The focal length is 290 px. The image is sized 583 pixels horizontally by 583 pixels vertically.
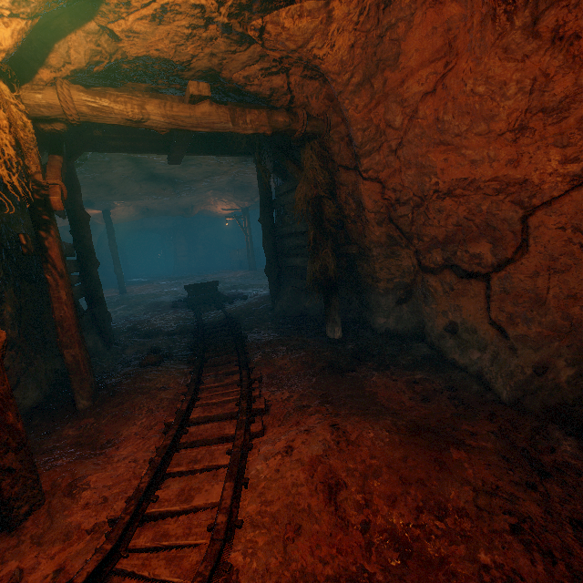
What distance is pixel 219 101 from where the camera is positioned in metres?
4.72

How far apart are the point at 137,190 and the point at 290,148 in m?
8.74

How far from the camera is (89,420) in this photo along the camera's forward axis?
12.3 ft

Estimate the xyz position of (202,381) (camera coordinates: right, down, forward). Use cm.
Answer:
(-129, 130, 422)

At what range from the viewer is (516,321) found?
3172mm

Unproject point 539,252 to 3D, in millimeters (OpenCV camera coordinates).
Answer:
(2498, -390, 2934)

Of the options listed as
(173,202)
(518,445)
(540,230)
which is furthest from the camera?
(173,202)

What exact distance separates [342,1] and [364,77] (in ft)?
2.86

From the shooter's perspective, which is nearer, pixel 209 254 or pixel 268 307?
pixel 268 307

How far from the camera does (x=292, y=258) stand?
7285 millimetres

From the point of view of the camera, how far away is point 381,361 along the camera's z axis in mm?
4637

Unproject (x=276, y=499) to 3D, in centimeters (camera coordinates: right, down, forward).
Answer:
(-11, 155, 216)

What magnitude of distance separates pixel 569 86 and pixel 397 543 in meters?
3.81

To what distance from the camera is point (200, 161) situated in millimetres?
10070

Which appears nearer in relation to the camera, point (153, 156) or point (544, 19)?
point (544, 19)

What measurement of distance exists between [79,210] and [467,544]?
24.2 ft

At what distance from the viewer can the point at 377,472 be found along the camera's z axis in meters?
2.28

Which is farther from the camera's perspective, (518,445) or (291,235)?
(291,235)

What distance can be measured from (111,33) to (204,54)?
3.57ft

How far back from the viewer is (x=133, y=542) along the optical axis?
1971 millimetres

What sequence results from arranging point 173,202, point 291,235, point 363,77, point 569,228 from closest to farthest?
point 569,228
point 363,77
point 291,235
point 173,202

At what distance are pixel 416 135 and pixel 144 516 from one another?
16.4 feet

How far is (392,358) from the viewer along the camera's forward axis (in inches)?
183
